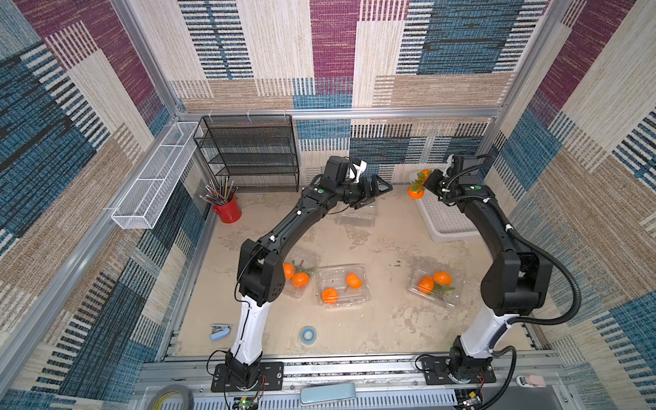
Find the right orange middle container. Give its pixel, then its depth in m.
(352, 278), 0.888 m
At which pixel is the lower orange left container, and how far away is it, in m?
(300, 280), 0.877 m
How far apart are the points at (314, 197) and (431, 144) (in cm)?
70.2
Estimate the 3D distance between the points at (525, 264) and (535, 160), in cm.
50.0
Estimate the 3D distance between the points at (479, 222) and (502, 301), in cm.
18.0
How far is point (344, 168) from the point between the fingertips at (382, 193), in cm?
19.4
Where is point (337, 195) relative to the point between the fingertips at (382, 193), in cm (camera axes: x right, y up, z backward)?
-14.9, -1.6, 13.6
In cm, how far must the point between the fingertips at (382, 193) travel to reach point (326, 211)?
24.2
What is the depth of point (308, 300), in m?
0.894
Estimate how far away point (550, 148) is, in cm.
77.5
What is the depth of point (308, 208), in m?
0.630
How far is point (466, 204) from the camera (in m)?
0.641
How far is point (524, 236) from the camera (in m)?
0.897
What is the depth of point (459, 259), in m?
0.995
